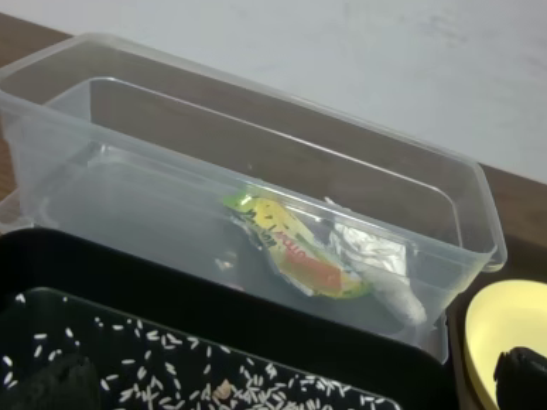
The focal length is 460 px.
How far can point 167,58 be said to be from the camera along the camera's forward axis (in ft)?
1.221

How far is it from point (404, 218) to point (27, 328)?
0.281m

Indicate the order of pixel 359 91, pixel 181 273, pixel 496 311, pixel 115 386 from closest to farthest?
pixel 115 386, pixel 181 273, pixel 496 311, pixel 359 91

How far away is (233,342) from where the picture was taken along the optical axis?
0.282m

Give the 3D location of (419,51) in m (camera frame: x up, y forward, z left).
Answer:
(0.184, 0.545, -0.175)

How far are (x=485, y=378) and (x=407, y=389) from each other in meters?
0.063

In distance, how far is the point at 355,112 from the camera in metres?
0.598

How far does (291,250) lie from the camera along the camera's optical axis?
279mm

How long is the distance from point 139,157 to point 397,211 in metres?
0.217

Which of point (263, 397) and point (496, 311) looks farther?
point (496, 311)

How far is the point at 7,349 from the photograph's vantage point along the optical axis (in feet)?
0.825

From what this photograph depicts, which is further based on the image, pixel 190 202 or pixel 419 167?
pixel 419 167

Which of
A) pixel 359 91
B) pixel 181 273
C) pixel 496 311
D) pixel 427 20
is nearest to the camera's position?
pixel 181 273

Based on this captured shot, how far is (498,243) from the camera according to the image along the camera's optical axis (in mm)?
262

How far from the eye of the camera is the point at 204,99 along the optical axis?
37.6 cm

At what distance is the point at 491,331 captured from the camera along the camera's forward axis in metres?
0.335

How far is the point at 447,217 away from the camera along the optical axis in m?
0.350

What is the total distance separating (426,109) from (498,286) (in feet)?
0.950

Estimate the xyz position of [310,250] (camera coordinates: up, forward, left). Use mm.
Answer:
(-28, 276, -22)

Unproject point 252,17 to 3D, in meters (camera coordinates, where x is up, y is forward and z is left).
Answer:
(0.228, 0.563, 0.025)

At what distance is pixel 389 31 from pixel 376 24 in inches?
0.68

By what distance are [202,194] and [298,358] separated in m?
0.115

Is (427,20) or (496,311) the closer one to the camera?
(496,311)
